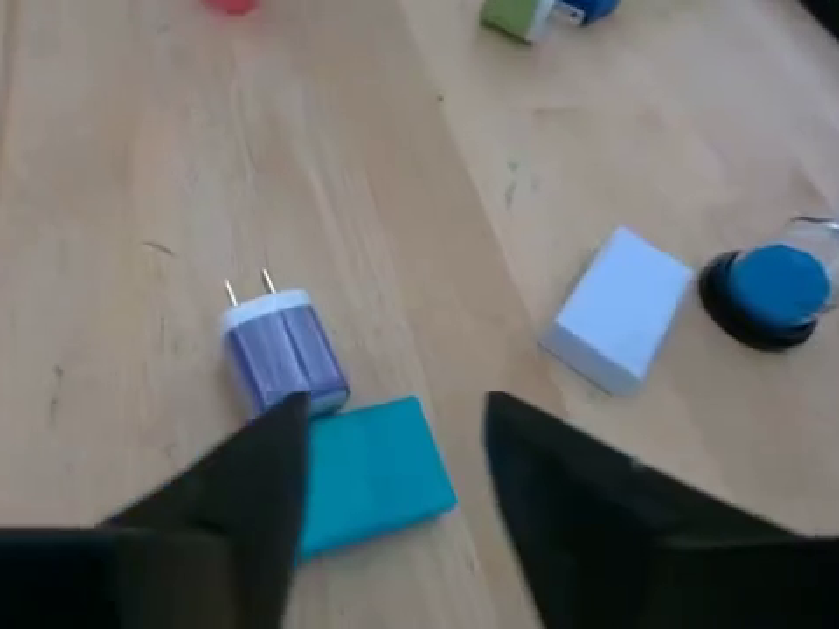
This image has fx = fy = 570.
In the end effector frame, what up/down move lines me up with the light-blue block seen at (380, 486) in cm? Answer in JSON. Positive means down.
Answer: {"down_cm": 4.3}
Is the gripper pointing at the small white block seen at (605, 338) tightly enough, meaning within 4cm? Answer in JSON.
Answer: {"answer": false}
How far left or right of the fingertips is the blue-sand hourglass seen at (771, 285) in cm? Answer in JSON. Positive means right.
Answer: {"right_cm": 15.4}
Quick check: fingertips to the light-blue block seen at (380, 486), along the approach axis, how far in cm? Answer in JSON.
Answer: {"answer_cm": 3.4}
